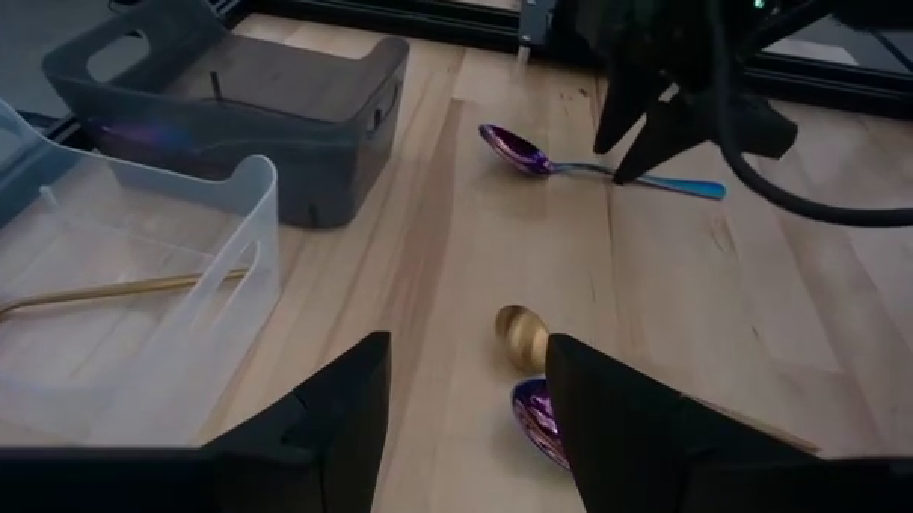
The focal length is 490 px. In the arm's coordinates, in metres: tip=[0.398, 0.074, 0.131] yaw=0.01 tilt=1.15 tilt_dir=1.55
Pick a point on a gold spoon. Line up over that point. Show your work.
Gold spoon: at (83, 294)
Where the gripper would land: below the picture
Offset right in the picture ≈ -0.195 m
Offset up in the picture ≈ 0.118 m
Picture right, in the arm's axes = (cos(yaw), sin(yaw)) = (cos(0.01), sin(0.01)) = (1.000, 0.010)
Picture up, in the arm's axes = (-sin(yaw), cos(yaw)) = (-0.010, 1.000)
Move = offset right × picture right + offset up × picture up = -0.195 × (1.000, 0.010) + 0.118 × (-0.010, 1.000) = (-0.196, 0.116) m
Target = tip + move = (0.398, 0.074) + (-0.196, 0.116) = (0.202, 0.190) m
Length of the move = √((-0.196)² + 0.116²) = 0.228 m
Lined up to begin with (within 0.02 m)? 0.228 ≥ 0.02, so no
